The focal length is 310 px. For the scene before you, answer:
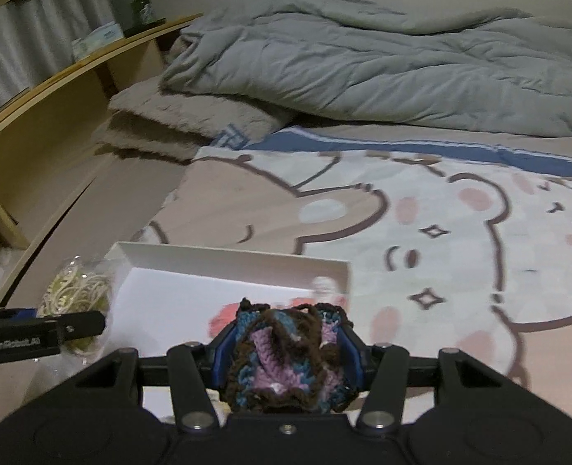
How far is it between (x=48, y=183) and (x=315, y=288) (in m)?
0.889

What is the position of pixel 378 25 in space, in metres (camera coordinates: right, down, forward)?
(0.249, -0.579, 0.690)

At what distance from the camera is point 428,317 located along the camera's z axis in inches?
10.61

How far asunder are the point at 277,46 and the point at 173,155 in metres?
0.335

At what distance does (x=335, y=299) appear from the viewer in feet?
0.929

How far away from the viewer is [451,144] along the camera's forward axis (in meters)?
0.483

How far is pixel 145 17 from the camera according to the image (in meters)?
0.910

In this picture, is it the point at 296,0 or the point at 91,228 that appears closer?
the point at 91,228

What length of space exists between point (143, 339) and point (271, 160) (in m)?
0.338

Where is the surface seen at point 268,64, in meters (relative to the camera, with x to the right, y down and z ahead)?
(-0.036, -0.346, 0.567)

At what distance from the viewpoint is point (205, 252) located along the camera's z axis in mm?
343

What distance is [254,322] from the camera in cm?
11.6

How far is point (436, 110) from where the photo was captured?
0.542 metres

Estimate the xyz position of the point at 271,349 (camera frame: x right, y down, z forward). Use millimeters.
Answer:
(-5, 42, 107)

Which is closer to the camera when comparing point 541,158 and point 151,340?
point 151,340

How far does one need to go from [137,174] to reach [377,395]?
715 millimetres

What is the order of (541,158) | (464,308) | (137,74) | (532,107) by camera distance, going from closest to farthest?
1. (464,308)
2. (541,158)
3. (532,107)
4. (137,74)

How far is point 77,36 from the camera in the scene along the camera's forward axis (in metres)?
0.751

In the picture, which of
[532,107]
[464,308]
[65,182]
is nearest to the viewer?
[464,308]

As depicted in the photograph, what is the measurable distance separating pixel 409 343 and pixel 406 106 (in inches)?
19.07

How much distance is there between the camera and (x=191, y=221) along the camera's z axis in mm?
454

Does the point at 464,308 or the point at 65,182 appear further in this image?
the point at 65,182

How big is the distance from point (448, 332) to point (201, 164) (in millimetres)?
462
